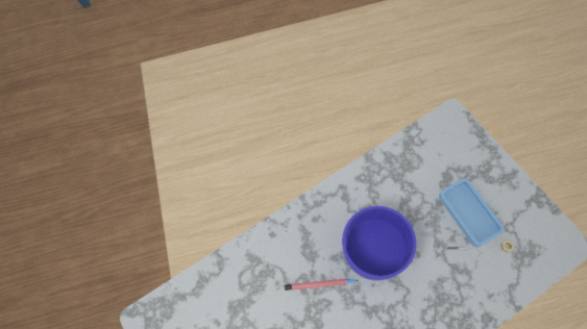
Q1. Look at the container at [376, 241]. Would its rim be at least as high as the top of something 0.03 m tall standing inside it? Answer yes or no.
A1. yes

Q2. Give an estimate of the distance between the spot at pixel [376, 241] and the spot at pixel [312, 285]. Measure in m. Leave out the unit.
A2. 0.13

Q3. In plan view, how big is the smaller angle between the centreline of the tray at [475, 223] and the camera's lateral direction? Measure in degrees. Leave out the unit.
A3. 62

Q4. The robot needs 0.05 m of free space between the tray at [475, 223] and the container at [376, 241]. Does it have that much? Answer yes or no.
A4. yes

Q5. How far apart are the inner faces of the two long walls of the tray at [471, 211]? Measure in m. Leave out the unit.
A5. 0.05

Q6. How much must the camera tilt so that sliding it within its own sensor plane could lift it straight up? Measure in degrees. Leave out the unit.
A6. 67

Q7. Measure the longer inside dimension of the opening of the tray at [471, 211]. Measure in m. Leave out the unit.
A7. 0.10

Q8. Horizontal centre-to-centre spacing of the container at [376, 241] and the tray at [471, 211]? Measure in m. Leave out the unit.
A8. 0.17

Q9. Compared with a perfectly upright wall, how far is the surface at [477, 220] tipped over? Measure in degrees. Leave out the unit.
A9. 90

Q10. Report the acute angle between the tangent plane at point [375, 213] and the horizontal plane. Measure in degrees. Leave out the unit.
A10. 86

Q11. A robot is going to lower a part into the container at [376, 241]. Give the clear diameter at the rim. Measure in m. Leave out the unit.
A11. 0.10

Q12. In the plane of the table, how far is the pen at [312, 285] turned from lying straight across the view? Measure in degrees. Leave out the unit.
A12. 4

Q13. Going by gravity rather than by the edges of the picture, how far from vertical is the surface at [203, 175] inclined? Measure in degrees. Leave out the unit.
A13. 90

